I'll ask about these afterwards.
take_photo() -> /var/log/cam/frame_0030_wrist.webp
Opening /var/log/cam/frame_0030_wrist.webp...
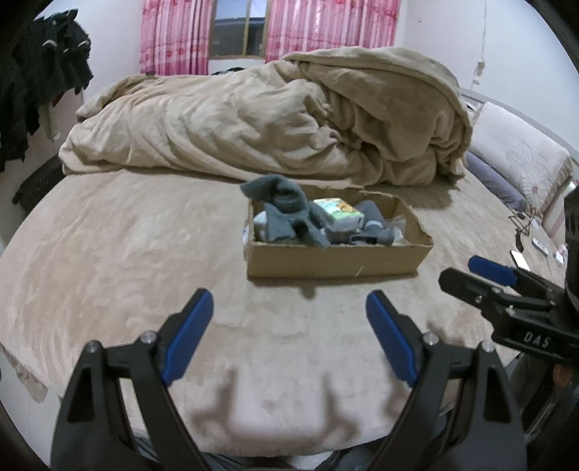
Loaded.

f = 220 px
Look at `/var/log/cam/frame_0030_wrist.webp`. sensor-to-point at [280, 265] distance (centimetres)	25.1
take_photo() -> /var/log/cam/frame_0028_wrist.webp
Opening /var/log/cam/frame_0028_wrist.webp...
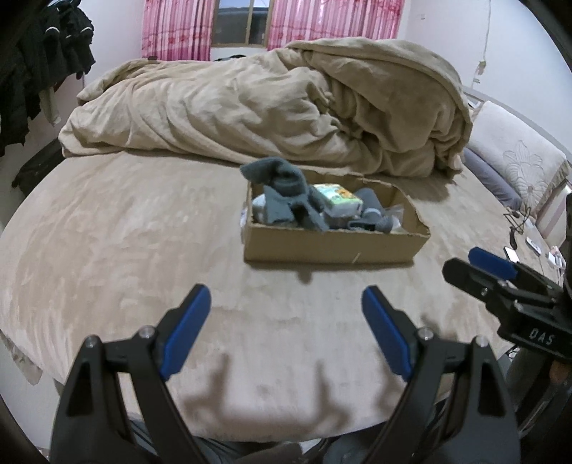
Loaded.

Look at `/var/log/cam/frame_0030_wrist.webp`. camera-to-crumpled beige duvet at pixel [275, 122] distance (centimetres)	38.2
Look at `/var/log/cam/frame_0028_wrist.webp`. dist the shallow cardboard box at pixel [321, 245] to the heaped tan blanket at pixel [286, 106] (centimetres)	28.1
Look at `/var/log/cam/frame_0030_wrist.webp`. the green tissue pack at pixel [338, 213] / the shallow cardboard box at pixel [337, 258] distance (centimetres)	5.9
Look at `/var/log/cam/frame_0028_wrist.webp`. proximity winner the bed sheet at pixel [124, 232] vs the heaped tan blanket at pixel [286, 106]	bed sheet
